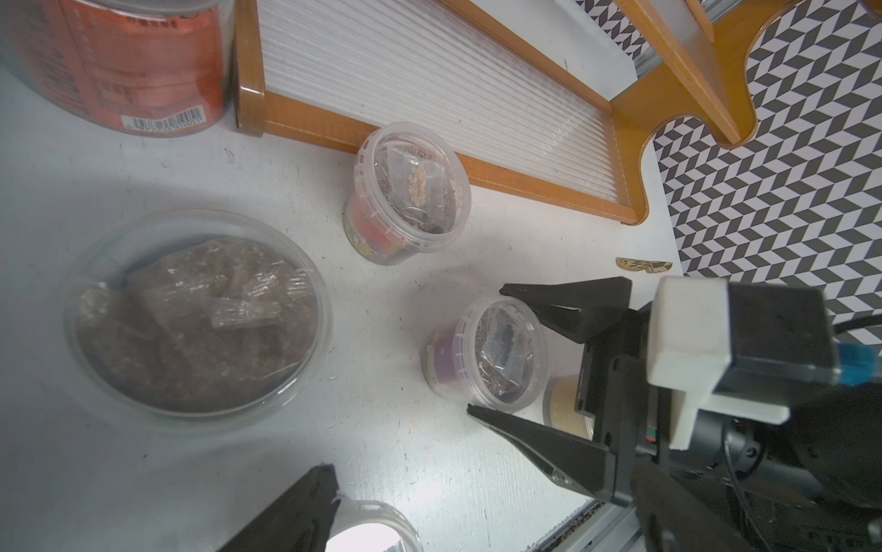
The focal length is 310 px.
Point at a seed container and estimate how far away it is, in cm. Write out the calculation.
Position in the image: (486, 353)
Opposite edges: (459, 320), (526, 407)
Apparent size = √((526 − 459)² + (407 − 320)²) = 110 px
True size ≈ 6.4 cm
Distance = focal length × true size / apparent size = 310 × 6.4 / 110 = 18.0 cm
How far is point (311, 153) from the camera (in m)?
0.214
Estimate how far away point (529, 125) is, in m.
0.387
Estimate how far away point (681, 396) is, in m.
0.131
